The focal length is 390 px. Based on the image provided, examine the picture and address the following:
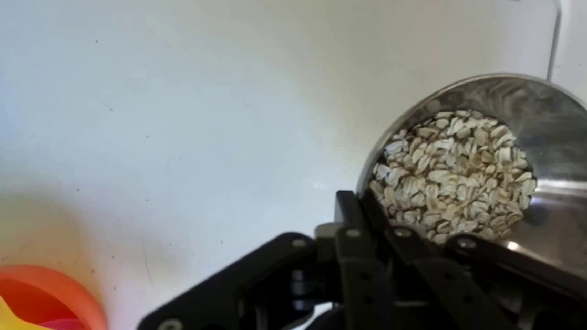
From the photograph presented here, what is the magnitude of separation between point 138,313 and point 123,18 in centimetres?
18.3

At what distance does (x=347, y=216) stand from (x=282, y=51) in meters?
0.14

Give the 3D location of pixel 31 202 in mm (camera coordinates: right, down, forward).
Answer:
(-158, 23, 228)

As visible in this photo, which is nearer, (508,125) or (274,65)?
(508,125)

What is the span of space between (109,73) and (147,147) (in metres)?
0.05

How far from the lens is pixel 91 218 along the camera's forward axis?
234 mm

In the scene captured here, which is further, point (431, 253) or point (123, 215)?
point (123, 215)

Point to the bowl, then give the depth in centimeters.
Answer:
(575, 143), 17.3 centimeters

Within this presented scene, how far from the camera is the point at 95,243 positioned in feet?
0.78

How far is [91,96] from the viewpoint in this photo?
8.95 inches

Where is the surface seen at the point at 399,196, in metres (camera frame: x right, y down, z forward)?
(0.055, 0.017, 0.204)

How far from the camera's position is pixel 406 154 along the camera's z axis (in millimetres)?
200

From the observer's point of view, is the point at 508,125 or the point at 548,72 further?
the point at 548,72

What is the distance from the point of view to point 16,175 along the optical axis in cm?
22.5

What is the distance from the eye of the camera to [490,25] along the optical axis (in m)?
0.25

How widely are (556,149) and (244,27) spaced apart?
178mm

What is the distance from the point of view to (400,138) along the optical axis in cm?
19.7

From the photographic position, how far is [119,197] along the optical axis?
235 millimetres
